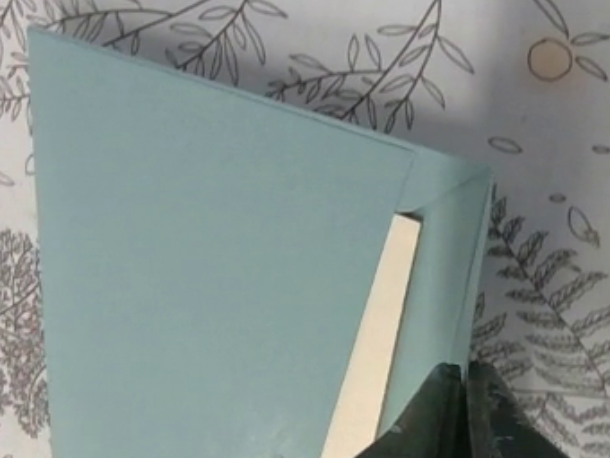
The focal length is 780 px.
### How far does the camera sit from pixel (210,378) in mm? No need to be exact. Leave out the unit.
202

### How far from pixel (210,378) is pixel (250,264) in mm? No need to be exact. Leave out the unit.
35

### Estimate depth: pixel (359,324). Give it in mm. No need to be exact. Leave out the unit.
174

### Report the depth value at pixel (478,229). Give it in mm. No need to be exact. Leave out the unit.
158

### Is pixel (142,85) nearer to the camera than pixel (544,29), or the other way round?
pixel (544,29)

